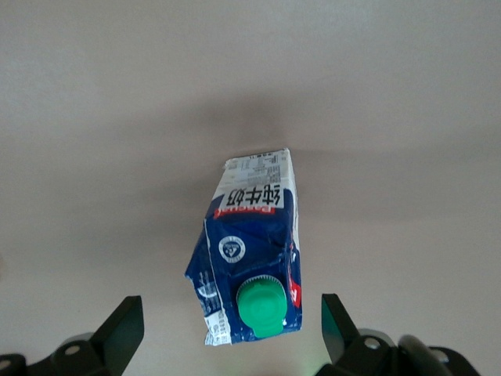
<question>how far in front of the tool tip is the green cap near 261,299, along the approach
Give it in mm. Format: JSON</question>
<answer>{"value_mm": 23}</answer>
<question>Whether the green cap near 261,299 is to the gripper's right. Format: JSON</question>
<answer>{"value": true}</answer>
